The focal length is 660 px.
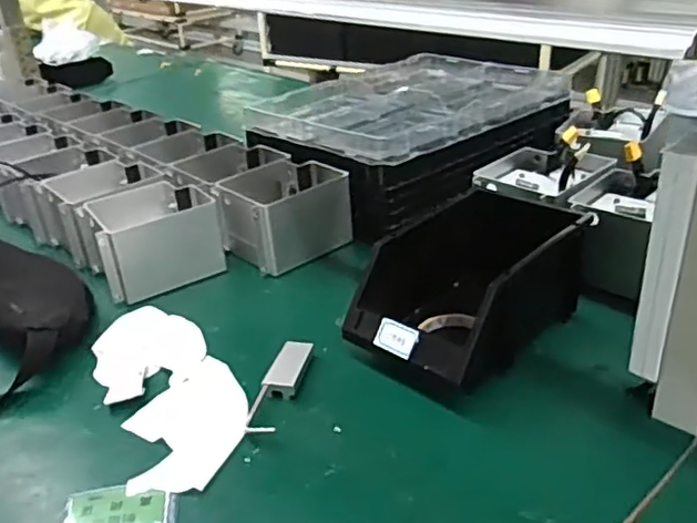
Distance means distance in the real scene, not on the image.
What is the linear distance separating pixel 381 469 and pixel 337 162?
49.7 centimetres

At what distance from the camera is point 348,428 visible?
630mm

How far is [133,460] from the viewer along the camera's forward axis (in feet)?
1.983

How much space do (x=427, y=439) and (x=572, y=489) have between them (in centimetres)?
12.9

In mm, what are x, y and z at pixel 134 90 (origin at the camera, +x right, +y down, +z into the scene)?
(-624, -496, 1886)

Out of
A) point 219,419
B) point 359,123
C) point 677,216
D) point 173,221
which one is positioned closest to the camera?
point 677,216

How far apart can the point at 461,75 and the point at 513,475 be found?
892 mm

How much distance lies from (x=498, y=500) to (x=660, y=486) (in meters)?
0.134

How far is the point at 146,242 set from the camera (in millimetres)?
842

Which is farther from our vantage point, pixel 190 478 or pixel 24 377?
pixel 24 377

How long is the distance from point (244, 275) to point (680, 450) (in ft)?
1.846

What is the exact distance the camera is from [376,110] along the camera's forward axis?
1.105 metres

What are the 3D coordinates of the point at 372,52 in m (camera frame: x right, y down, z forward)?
(0.082, -0.742, 2.348)

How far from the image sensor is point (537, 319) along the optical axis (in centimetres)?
69.6

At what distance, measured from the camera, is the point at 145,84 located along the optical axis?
1.917m

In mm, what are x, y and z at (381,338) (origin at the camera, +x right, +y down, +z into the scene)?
(33, 79, 674)

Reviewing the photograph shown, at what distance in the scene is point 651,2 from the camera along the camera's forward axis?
0.367 metres

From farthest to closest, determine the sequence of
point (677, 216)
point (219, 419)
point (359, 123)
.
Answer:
1. point (359, 123)
2. point (219, 419)
3. point (677, 216)

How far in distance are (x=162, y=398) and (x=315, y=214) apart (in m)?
0.347

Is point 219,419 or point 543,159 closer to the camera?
point 219,419

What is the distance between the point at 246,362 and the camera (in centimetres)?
72.2

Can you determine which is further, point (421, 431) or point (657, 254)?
point (421, 431)

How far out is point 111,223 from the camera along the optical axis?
0.925m
